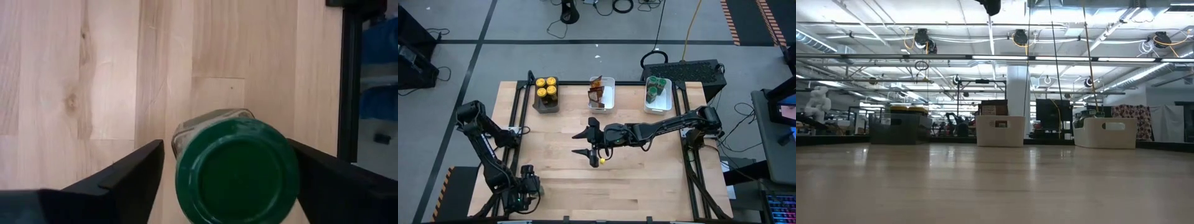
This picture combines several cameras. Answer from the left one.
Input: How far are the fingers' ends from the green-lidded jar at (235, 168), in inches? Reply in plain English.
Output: Roughly 1.6 inches.
